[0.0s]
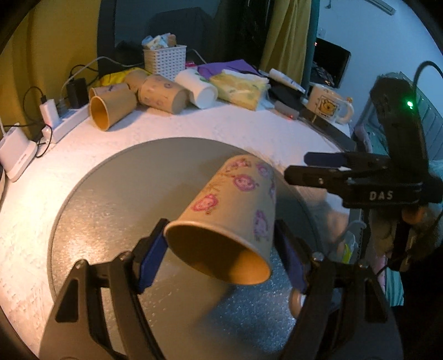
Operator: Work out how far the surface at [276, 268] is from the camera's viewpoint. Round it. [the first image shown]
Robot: 0.14 metres
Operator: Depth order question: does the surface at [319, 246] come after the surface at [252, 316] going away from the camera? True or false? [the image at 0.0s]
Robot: True
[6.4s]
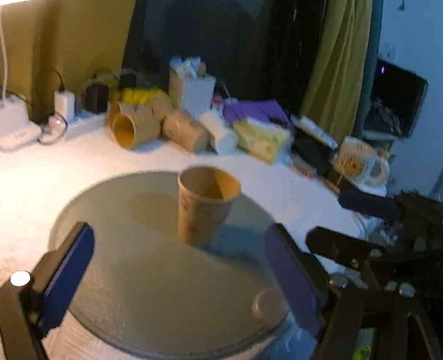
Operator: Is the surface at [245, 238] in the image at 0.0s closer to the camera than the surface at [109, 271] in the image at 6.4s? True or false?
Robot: True
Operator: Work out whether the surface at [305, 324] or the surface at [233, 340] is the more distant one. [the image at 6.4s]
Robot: The surface at [233, 340]
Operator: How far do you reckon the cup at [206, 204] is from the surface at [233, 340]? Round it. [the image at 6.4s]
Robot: 0.14 metres
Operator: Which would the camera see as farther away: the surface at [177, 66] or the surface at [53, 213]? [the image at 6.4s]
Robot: The surface at [177, 66]
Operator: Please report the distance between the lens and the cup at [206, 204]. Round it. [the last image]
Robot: 0.27 metres
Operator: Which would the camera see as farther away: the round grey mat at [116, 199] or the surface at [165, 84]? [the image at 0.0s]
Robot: The surface at [165, 84]
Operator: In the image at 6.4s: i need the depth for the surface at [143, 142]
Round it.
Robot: 0.51 metres
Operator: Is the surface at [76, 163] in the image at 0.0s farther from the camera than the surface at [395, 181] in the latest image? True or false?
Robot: False
